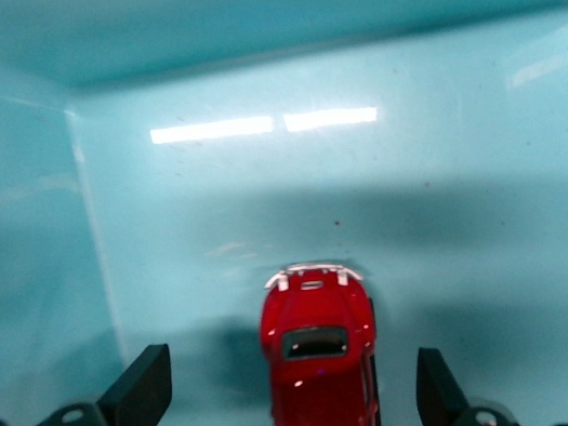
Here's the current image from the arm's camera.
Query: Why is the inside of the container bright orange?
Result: It's light blue, not orange.
Query: Does the extended centerline of the gripper come within 5 cm of the box at (x=194, y=216)? Write 1 for yes and 0 for no.
Result: 0
Query: What's the range from the camera to the box at (x=194, y=216)?
Result: 17.9 cm
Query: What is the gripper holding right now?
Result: Nothing; its fingers are open.
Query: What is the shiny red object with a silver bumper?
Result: It is a toy car.
Query: Distance between end-effector fingertips and the toy at (x=320, y=360)?
Result: 2.1 cm
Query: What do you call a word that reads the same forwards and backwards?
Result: It is called a palindrome.
